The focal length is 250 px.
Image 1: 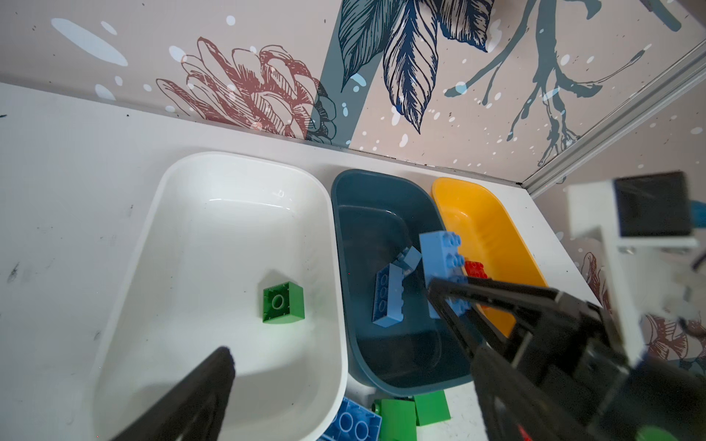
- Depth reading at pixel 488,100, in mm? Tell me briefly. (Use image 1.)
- I'd estimate 485 mm.
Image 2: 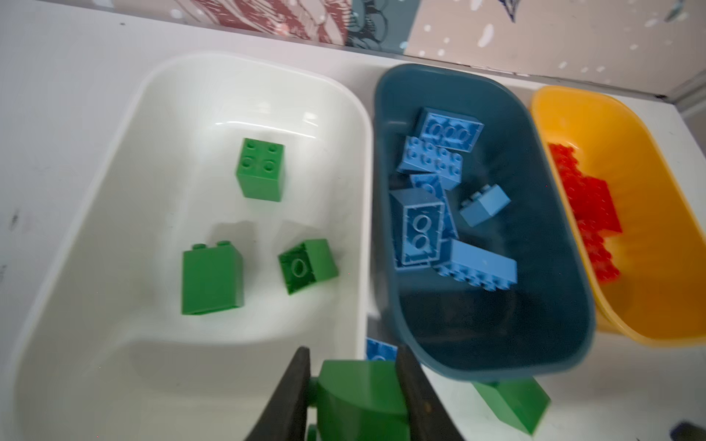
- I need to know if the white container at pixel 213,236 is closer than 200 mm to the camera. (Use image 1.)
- no
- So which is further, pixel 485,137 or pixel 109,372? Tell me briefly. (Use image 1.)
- Pixel 485,137, it's more distant.
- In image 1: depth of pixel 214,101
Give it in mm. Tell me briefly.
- About 381 mm from the camera.
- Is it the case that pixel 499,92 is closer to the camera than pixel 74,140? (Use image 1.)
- no
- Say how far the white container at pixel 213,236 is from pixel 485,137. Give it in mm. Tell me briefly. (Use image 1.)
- Looks like 570 mm.
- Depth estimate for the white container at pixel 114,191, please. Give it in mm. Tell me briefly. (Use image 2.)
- That's 145 mm.
